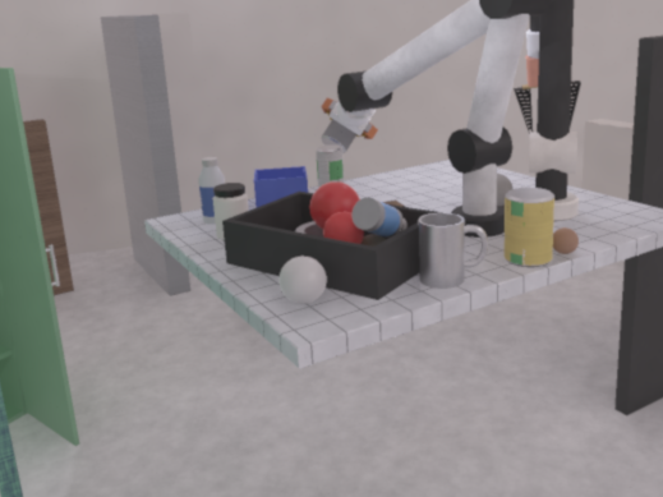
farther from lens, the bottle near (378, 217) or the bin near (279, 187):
the bin
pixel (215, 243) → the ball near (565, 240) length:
60 cm
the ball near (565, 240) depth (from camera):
111 cm
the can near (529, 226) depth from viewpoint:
106 cm
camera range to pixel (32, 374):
224 cm
